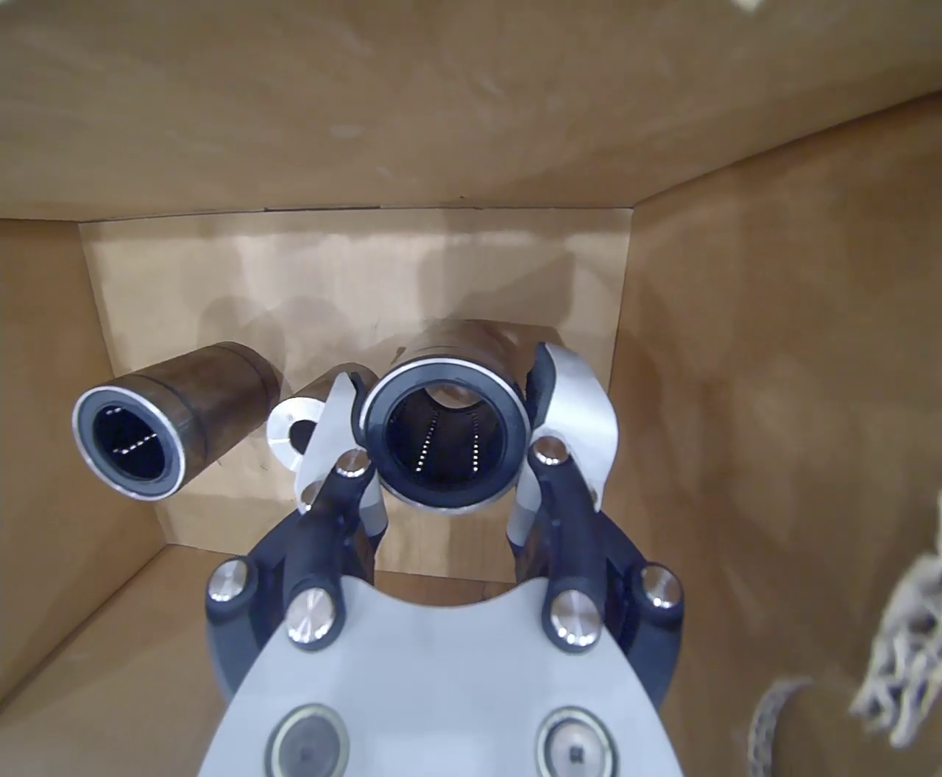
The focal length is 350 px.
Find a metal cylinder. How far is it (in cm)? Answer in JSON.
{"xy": [168, 421], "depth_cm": 12.6}
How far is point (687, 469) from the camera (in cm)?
10.3
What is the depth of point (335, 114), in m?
0.060
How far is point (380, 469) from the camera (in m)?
0.100
